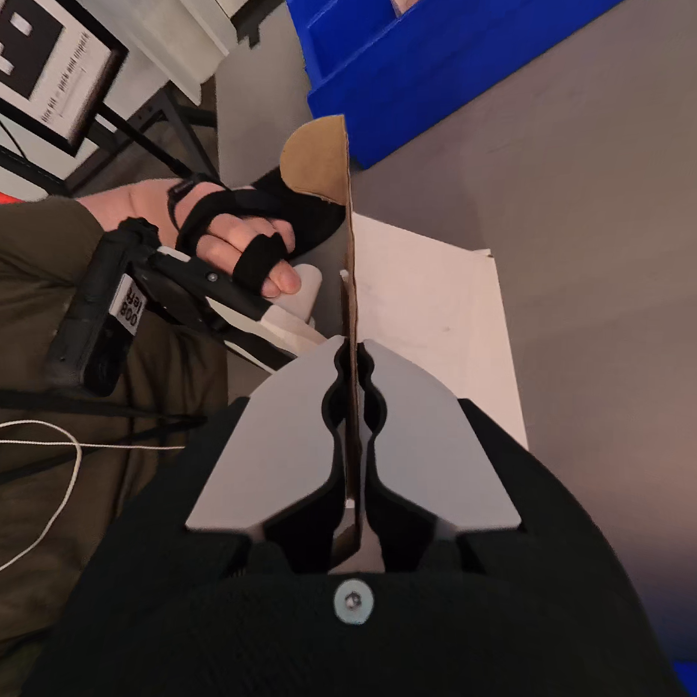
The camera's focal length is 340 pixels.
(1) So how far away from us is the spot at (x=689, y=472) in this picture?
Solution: The camera is 7.2 inches from the spot at (x=689, y=472).
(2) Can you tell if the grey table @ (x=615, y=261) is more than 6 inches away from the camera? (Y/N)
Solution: Y
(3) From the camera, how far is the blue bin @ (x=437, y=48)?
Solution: 10.9 inches from the camera.
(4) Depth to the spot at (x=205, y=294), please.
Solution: About 8.5 inches.
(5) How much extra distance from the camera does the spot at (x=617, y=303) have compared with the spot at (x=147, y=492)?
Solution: Around 6.0 inches, I think.
